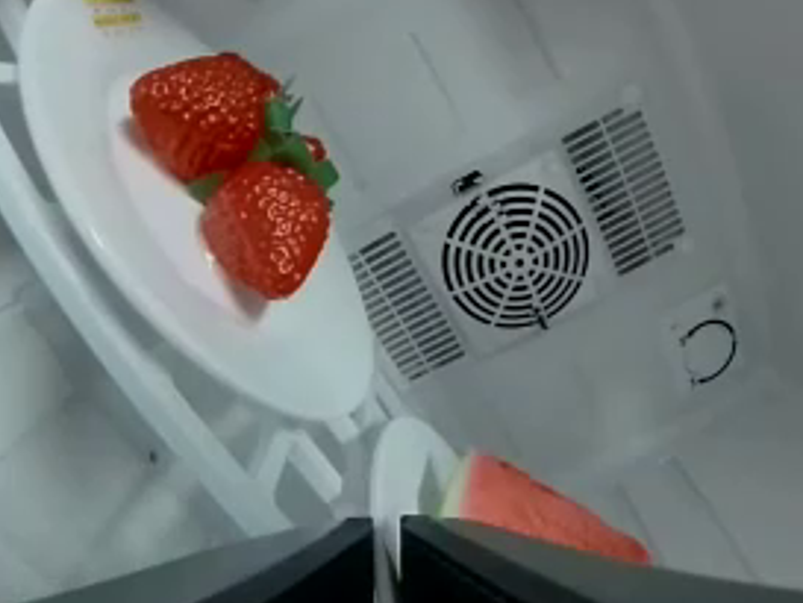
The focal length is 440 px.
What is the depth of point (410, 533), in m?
0.10
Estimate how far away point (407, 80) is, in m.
0.20
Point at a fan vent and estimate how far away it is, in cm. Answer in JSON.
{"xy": [613, 154], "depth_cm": 20.8}
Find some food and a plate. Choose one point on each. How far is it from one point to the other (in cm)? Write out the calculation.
Food: pixel (266, 219), depth ≈ 9.8 cm
Plate: pixel (116, 213), depth ≈ 7.5 cm
Difference in the image plane ≈ 2.4 cm
Depth difference = 9.8 − 7.5 = 2.3 cm
Straight-line distance = √(difference in the image plane² + depth difference²) = √(2.4² + 2.3²) = 3.3 cm
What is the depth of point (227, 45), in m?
0.20
